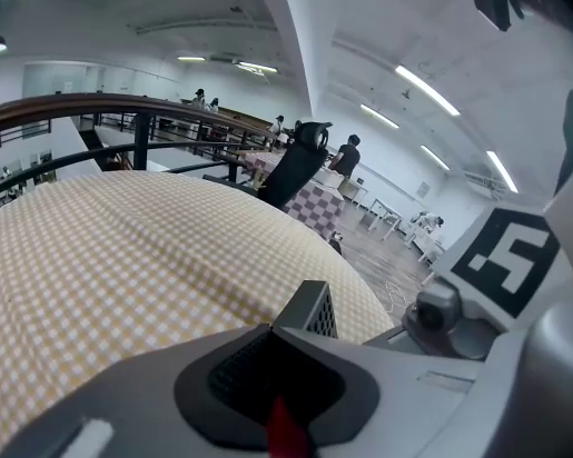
Report the depth value at point (394, 195). Answer: 638.2 centimeters.
Distance between point (149, 261) and point (164, 241) please Answer: 5.5 centimeters.
How far is it from point (310, 325) over to point (141, 246)? Answer: 30.9 centimeters.
What's nearer the camera in this picture, point (149, 261) or point (310, 325)? Answer: Point (310, 325).
How far off is point (324, 97) from whoever took this picture? Answer: 554.7 centimeters.
